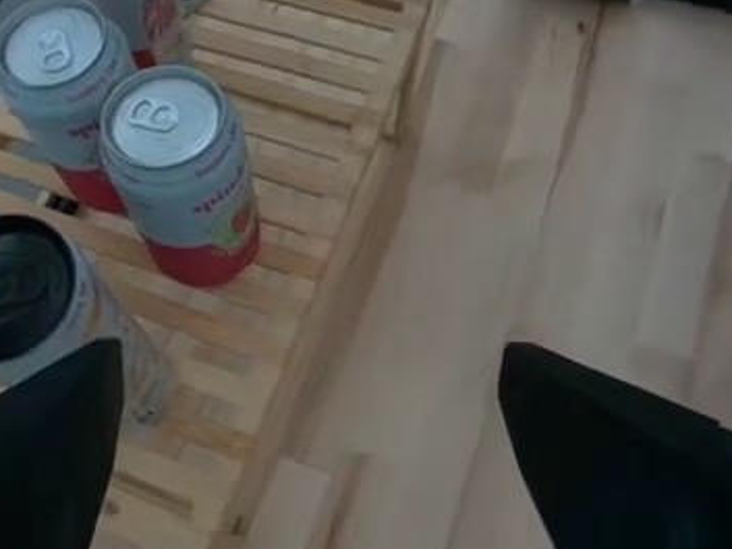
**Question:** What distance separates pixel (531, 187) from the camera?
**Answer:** 605 mm

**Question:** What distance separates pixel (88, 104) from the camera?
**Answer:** 298 mm

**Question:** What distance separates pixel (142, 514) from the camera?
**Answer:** 321 mm

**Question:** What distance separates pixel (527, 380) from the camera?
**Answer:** 106 mm

